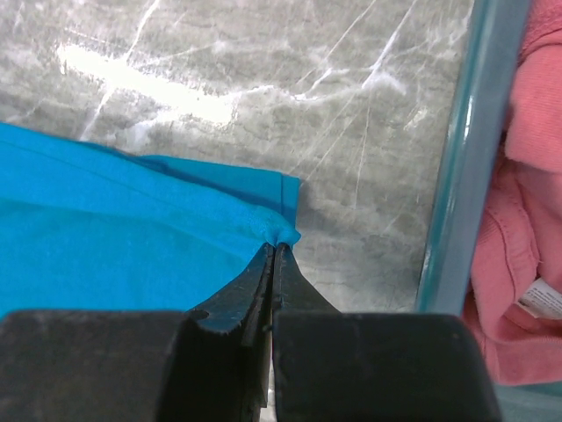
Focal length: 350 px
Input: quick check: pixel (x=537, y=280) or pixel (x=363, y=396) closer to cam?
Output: pixel (x=363, y=396)
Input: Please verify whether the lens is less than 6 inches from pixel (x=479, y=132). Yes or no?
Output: yes
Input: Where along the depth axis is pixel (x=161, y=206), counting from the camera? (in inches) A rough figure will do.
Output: 8 inches
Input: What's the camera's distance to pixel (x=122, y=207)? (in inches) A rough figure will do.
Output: 8 inches
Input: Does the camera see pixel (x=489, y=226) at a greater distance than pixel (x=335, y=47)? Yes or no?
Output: no
